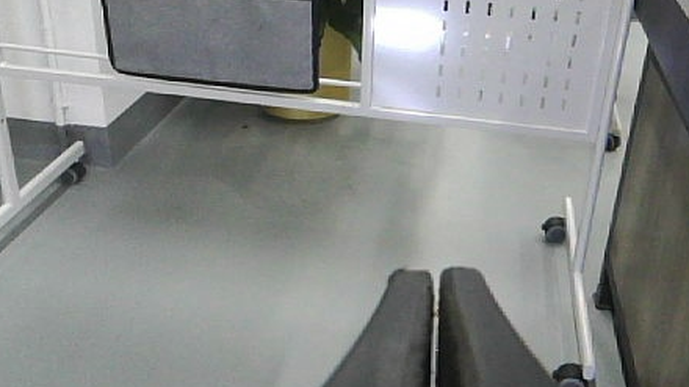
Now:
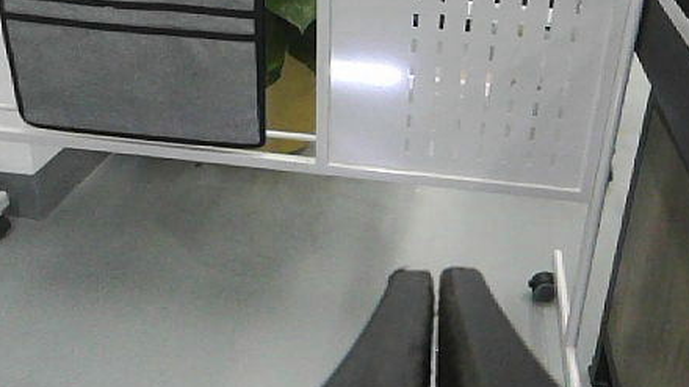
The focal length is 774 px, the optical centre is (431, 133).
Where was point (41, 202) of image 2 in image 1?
[112, 152]
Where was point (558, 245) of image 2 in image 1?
[568, 193]
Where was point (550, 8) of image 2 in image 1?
out of view
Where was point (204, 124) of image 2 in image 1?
[266, 72]
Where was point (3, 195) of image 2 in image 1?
[80, 144]
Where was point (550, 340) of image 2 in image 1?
[560, 274]
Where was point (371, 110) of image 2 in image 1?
[409, 60]
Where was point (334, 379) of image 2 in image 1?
on the gripper
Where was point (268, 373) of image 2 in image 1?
[315, 292]
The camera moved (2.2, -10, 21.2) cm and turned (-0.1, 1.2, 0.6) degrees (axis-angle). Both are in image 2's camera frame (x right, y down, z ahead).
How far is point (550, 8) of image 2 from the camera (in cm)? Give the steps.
Same point in image 1: out of view, so can't triangulate
Depth by eye ≈ 113.0 cm
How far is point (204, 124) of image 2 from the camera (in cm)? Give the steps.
Same point in image 1: (266, 72)
Lens distortion: small
With the camera's turn undone = (266, 72) rotated by (0.1, -1.2, -0.6) degrees = (248, 72)
Parallax in y = 72 - 124 = -52 px
Pixels from centre = 72 - 133 = -61 px
Depth = (focal length · move down - pixels from centre · move ahead) / parallax = (774 · (-10) - (-61) · 21.2) / (-52) = (-7740 - (-1293.2)) / (-52) = -6446.8 / (-52) = 124.0 cm
